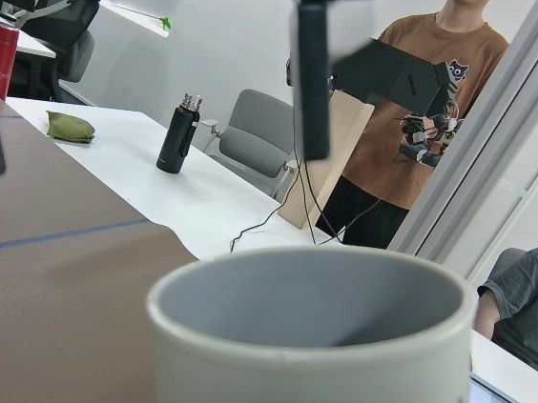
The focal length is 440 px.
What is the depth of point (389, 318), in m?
0.149
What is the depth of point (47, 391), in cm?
39.4
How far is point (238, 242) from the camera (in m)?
1.045
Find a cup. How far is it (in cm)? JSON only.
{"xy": [321, 342], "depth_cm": 15.7}
